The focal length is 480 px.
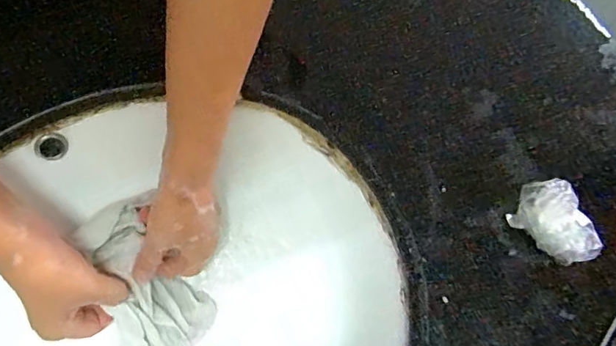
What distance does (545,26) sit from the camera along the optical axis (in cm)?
44.7

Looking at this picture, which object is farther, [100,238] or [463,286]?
[100,238]

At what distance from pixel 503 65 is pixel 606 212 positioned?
143mm

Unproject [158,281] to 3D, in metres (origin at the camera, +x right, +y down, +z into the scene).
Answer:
(-0.145, 0.104, 0.468)

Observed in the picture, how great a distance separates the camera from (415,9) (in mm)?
455

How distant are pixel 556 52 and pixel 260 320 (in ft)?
1.23

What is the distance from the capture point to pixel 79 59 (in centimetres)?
55.7

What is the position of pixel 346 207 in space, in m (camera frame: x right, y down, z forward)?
(0.035, 0.032, 0.465)

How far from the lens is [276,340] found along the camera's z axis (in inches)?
19.36

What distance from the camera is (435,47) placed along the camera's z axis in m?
0.45

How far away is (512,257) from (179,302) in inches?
11.81

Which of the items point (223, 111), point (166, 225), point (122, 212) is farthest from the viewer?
point (122, 212)

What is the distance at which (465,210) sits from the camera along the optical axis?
0.39 meters

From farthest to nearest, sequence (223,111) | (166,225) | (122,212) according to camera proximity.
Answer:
(122,212)
(166,225)
(223,111)

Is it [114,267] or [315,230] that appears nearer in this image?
[114,267]

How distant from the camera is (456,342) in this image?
1.178 feet

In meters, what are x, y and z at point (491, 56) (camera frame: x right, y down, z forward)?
(0.163, -0.106, 0.441)

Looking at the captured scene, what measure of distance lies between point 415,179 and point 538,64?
15.6cm

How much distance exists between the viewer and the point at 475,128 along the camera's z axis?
41.7 cm

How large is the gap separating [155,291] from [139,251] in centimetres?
4.9

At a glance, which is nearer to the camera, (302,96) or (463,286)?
(463,286)

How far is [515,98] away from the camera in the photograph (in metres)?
0.42

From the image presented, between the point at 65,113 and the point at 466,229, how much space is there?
353 millimetres
